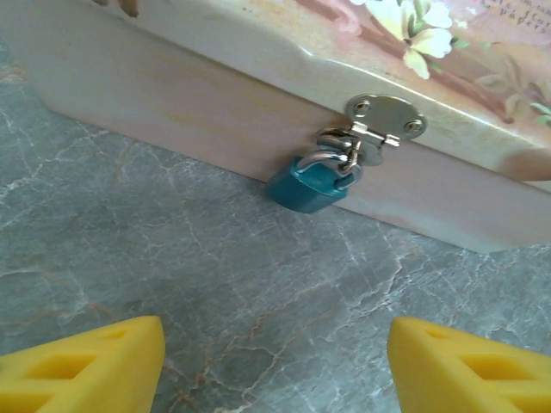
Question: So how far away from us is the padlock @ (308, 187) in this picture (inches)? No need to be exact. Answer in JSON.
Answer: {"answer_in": 5}

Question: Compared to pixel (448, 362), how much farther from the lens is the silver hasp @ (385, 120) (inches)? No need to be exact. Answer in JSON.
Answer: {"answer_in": 1}

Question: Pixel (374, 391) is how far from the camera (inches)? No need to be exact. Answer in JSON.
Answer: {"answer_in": 6}

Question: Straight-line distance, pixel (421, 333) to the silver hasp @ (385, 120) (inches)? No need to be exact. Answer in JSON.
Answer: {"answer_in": 2}

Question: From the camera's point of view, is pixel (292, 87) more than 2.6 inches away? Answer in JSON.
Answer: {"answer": true}

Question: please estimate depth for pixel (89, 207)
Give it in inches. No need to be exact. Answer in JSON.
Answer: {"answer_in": 5}

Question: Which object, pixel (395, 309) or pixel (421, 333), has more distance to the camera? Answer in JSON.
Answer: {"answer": "pixel (395, 309)"}

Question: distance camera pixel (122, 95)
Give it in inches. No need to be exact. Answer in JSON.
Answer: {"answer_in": 5}

